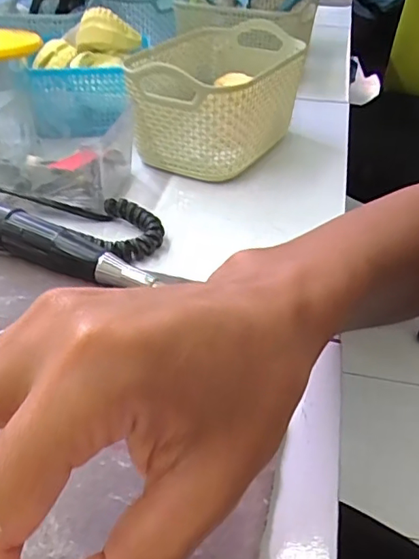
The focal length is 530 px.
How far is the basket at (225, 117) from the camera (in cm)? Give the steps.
Endpoints: (123, 70), (303, 69)
Actual size ≈ 16.3 cm
Size in the image = √((303 - 123)² + (70 - 69)²) = 180 px
Depth = focal length · actual size / size in the image = 530 · 16.3 / 180 = 48.0 cm
